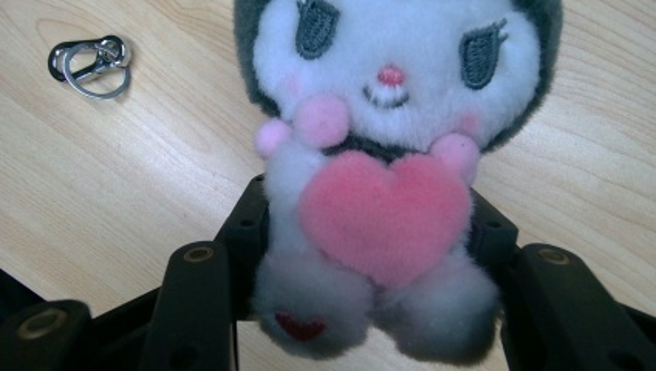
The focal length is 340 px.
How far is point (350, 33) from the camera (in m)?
0.07
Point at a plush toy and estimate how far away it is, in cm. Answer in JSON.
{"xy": [399, 84], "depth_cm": 7.2}
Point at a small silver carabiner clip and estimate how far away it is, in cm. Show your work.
Position in the image: (110, 50)
Edge pixels: (48, 67), (127, 67)
Apparent size = 127 - 48 = 79 px
Real size ≈ 4.5 cm
Depth = focal length · real size / apparent size = 340 · 4.5 / 79 = 19.4 cm
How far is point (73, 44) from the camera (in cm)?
18.6
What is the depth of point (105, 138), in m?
0.19
